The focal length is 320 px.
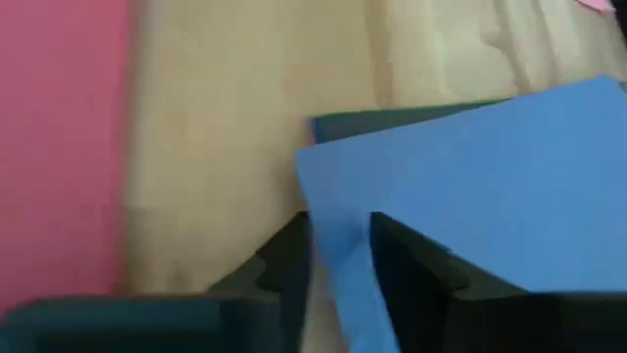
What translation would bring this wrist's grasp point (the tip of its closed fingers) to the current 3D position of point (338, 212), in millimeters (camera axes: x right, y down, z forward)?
(-1, -6, 4)

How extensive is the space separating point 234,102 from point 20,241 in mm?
72

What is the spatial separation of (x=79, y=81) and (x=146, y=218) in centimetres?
4.5

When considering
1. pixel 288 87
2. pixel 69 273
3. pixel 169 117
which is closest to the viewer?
pixel 69 273

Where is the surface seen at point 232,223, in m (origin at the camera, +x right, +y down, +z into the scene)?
(-0.026, 0.015, 0.104)

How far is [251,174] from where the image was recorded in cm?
11.1

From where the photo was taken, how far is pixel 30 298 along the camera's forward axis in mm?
77

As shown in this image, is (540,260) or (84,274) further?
(540,260)

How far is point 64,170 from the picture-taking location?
0.282ft

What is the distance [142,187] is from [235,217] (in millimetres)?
29

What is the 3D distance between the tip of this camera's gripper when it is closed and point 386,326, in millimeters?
37

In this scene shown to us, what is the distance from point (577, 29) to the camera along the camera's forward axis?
283 mm

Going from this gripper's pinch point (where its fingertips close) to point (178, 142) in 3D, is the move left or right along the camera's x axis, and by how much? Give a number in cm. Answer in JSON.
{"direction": "left", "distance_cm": 5.4}

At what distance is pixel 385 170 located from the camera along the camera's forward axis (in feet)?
0.414

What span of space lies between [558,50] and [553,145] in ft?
0.443

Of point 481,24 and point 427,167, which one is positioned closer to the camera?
point 427,167

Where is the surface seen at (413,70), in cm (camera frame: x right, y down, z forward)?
(5.4, -5.7, 16.6)

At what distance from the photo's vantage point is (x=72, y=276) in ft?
0.267

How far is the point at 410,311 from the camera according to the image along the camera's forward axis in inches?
2.85

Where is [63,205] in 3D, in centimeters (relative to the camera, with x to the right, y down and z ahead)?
(-6.7, 0.7, 8.4)

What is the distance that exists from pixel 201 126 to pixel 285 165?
32 mm

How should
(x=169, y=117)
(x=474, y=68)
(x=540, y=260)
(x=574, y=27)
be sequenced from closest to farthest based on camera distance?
(x=169, y=117)
(x=540, y=260)
(x=474, y=68)
(x=574, y=27)

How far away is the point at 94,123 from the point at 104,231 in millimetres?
32

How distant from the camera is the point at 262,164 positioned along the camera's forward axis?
114mm

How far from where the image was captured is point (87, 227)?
85 millimetres

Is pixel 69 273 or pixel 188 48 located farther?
pixel 188 48

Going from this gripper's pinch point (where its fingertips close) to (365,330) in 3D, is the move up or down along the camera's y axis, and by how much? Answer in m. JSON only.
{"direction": "down", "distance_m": 0.034}
